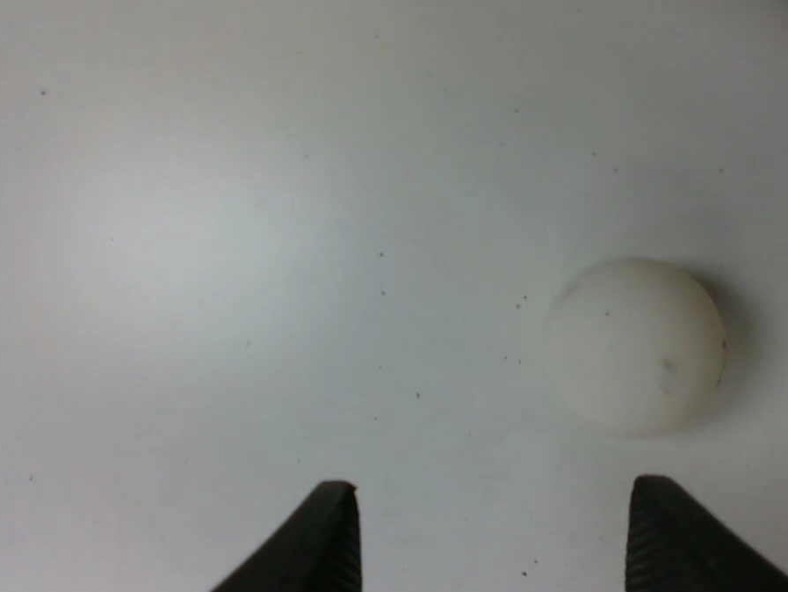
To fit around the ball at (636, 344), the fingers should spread 43 mm.
